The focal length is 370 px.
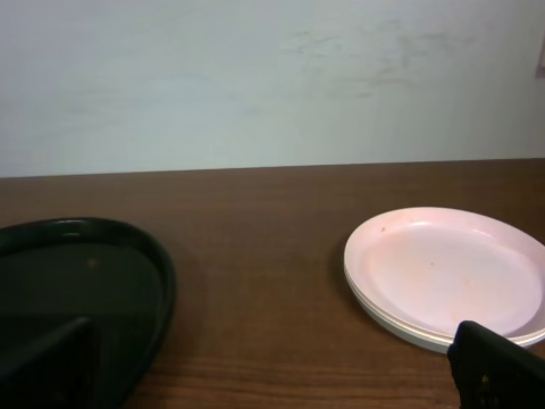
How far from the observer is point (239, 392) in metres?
0.270

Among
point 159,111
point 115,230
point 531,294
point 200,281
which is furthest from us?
point 159,111

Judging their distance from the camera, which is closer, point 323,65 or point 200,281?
point 200,281

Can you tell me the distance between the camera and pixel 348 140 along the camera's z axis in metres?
0.601

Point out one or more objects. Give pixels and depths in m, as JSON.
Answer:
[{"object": "stacked pale pink round plates", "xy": [459, 273], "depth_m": 0.350}]

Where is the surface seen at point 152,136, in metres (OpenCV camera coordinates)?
(-0.204, -0.115, 0.626)

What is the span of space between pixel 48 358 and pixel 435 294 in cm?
32.6

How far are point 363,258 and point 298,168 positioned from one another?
275 millimetres

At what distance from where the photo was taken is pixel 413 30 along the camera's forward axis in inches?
20.20

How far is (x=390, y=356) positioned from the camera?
0.287m

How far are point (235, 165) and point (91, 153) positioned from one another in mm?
258

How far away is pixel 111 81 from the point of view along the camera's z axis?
586 mm

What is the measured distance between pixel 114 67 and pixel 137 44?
0.182 ft

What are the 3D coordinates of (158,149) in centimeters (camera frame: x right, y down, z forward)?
(-19.7, -9.5, 63.7)

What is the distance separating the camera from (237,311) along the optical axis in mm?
341

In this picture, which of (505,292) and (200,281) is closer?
(505,292)

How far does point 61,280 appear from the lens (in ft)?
1.314

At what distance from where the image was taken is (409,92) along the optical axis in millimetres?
555
